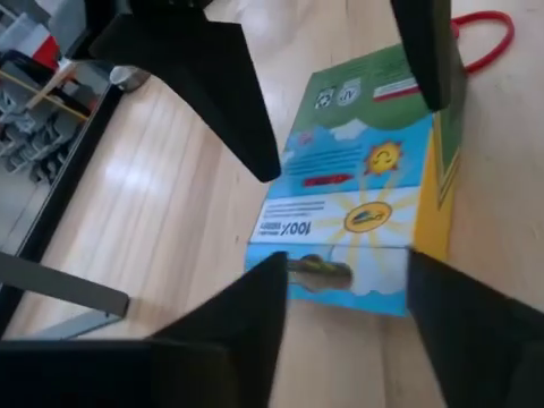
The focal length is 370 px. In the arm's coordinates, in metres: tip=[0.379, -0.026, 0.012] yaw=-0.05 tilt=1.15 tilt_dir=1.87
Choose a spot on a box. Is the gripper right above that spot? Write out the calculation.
Box: pixel (360, 204)
Spot straight below the gripper: (350, 271)
Gap right in the image ≈ 0.008 m
Gap up in the image ≈ 0.019 m
Image right, in the arm's axes = (cos(yaw), sin(yaw)) = (cos(-0.05), sin(-0.05)) = (0.999, -0.050)
Image up, in the arm's axes = (-sin(yaw), cos(yaw)) = (0.050, 0.999)
Move = gap right × image right + gap up × image up = 0.008 × (0.999, -0.050) + 0.019 × (0.050, 0.999) = (0.009, 0.019) m
Target = tip + move = (0.379, -0.026) + (0.009, 0.019) = (0.388, -0.007) m
Distance to move = √(0.009² + 0.019²) = 0.021 m
Lined up (within 0.02 m)? 0.021 ≥ 0.02, so no
